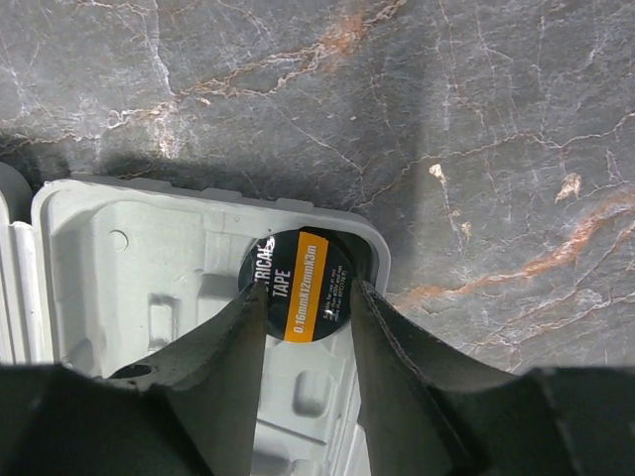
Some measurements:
State whether the case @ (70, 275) appears left or right of the gripper.
Options: right | left

left

Tell me how far the end effector's fingertips are from the tape roll. (in mm)

12mm

How far forward of the tool tip is the case, along the tool axis?
Options: 46mm | 10mm | 22mm

10mm

